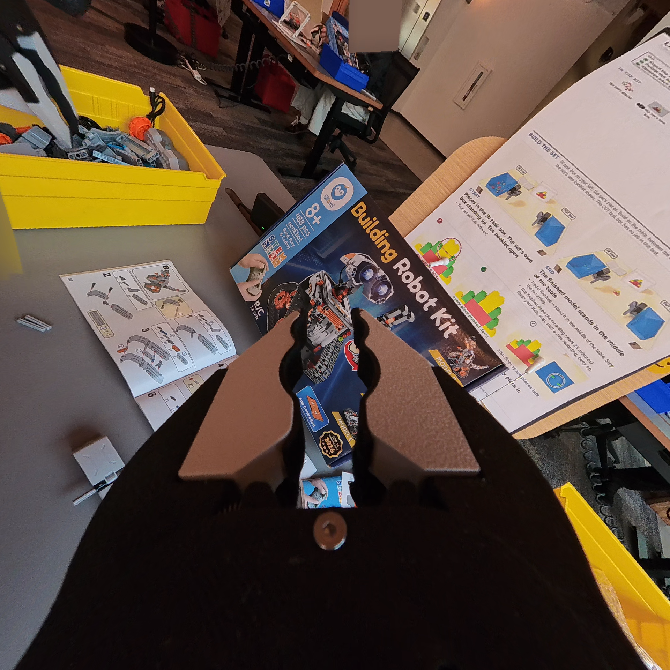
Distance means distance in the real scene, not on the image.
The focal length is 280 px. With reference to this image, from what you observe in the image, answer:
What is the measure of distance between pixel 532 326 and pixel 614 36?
740.5 cm

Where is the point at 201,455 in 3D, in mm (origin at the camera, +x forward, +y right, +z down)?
(67, -32, 29)

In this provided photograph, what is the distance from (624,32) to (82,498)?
25.498 ft

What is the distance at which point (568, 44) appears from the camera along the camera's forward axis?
4.720 meters

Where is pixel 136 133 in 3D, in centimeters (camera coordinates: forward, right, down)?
(46.4, -32.7, -33.2)

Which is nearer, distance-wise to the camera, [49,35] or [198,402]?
[198,402]

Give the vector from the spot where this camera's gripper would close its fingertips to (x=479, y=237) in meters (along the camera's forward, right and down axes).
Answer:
(0.200, 0.184, -0.110)

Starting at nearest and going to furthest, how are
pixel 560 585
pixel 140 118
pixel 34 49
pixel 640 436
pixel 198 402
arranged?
1. pixel 560 585
2. pixel 198 402
3. pixel 34 49
4. pixel 140 118
5. pixel 640 436

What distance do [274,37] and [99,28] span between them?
1370 millimetres

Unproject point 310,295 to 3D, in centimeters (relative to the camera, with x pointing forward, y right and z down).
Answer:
(36.4, -3.2, -5.1)

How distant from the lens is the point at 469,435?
2.81 inches

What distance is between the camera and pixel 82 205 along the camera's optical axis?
1.156 feet

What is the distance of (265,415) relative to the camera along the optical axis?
0.077 metres

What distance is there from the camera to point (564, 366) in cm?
32.2

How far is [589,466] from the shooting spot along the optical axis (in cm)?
202.9

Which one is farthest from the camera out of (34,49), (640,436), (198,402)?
(640,436)

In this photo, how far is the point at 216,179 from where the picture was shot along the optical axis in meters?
0.431

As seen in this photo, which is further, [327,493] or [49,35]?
[49,35]

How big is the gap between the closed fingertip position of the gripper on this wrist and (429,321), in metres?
0.181

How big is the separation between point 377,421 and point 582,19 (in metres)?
7.872

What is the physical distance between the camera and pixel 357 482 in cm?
35.5

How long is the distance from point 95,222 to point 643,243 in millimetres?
647

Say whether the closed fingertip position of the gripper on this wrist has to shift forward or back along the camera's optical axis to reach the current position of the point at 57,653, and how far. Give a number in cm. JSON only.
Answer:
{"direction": "back", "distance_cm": 11.3}

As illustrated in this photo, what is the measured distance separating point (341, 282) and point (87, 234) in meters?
0.348

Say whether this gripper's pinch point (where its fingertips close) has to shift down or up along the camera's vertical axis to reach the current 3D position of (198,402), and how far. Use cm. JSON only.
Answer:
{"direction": "down", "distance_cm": 3.3}

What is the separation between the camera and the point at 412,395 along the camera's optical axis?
0.083 m

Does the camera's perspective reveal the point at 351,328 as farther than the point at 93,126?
No
